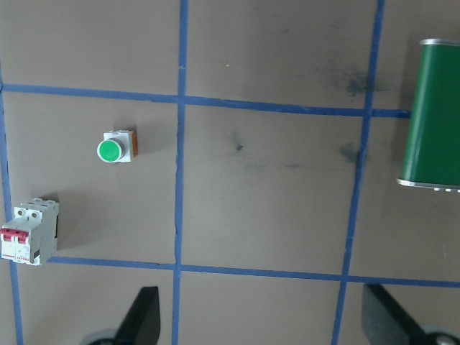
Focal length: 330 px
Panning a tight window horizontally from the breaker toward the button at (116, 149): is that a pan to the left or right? Right
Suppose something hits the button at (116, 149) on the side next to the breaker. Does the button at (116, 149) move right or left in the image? Right
